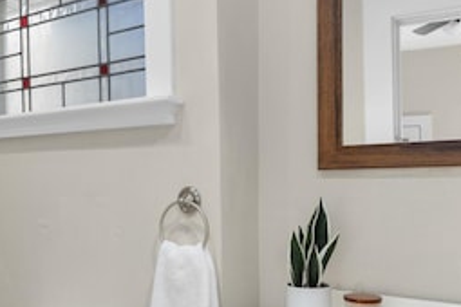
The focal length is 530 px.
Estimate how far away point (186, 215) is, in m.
1.47
